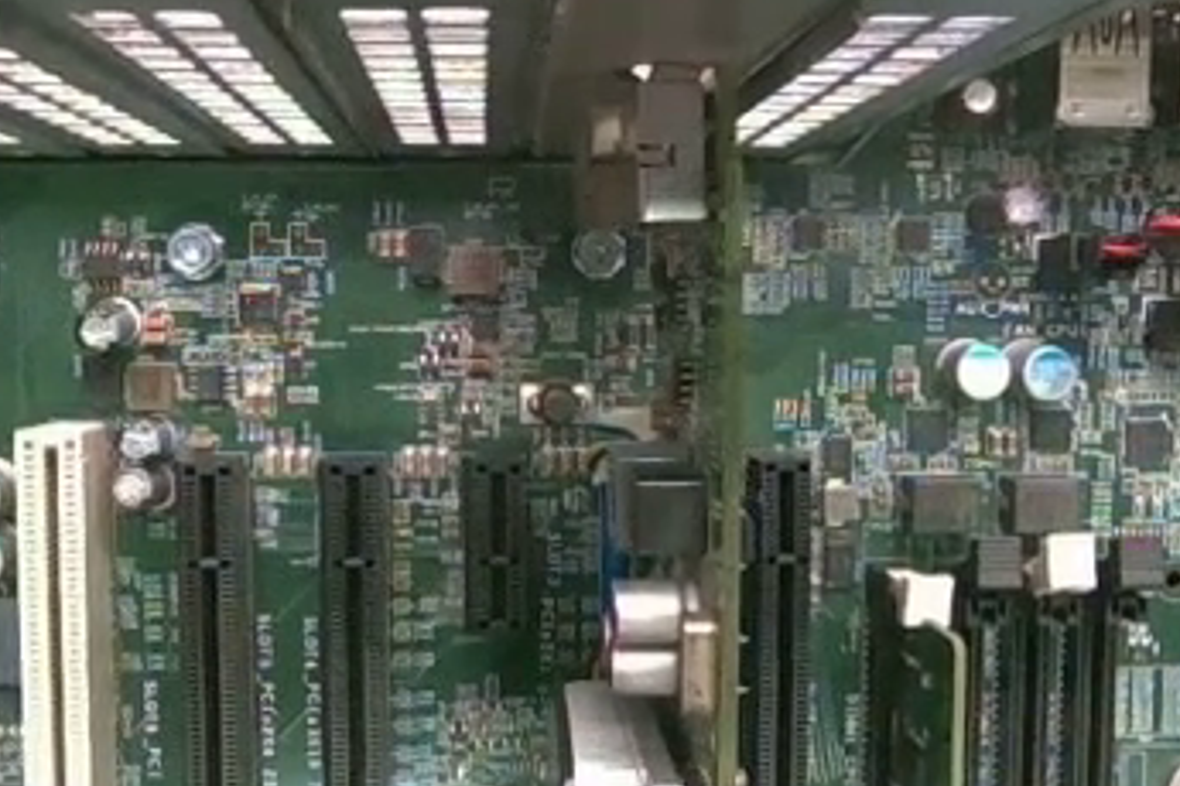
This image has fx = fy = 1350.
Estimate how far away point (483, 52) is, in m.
0.12
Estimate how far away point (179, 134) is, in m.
0.17
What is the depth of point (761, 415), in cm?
20.1
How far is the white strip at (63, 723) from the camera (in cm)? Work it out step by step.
Physical size ≈ 1.3 cm
Edge pixels: (22, 725), (118, 722)
Apparent size = √((118 − 22)² + (725 − 722)²) = 96 px
Depth = focal length × physical size ÷ apparent size = 1350 × 1.3 ÷ 96 = 18.3 cm
